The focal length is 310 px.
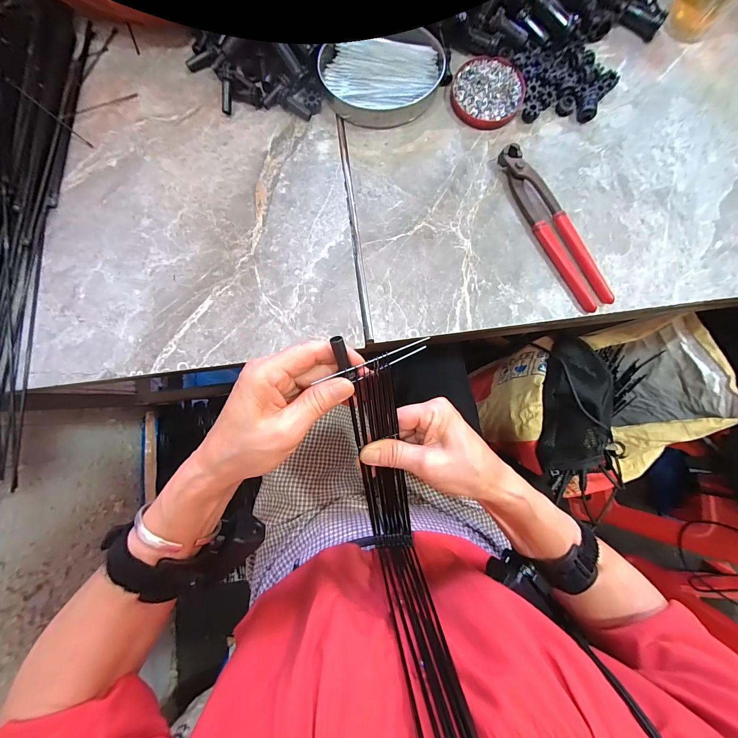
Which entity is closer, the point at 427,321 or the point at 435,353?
the point at 427,321

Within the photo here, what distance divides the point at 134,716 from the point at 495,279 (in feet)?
1.535

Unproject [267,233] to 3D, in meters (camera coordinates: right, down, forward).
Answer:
(-0.112, -0.149, 0.345)

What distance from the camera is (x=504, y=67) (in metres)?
0.360

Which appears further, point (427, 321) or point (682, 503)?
point (682, 503)

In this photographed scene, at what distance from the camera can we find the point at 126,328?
32.8 cm

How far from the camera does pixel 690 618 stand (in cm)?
25.7

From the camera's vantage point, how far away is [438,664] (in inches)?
7.66

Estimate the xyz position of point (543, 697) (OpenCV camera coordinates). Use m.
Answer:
(0.094, 0.177, 0.169)

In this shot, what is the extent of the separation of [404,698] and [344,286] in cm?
32.5

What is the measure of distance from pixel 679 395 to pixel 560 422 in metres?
0.294

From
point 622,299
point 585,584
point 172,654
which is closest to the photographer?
point 585,584

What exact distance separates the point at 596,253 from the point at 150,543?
495 millimetres

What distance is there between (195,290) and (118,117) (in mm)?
220

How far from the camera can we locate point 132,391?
0.903 m

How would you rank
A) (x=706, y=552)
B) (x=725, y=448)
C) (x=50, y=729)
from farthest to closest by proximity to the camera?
(x=706, y=552) > (x=725, y=448) > (x=50, y=729)

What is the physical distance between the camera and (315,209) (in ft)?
1.148

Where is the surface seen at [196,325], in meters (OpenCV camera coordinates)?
(-0.182, -0.046, 0.331)

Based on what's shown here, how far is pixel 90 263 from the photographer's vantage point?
1.098 feet

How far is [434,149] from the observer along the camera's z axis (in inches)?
14.25

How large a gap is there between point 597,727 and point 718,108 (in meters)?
0.609

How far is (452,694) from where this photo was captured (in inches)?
6.89

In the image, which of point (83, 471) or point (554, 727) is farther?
point (83, 471)
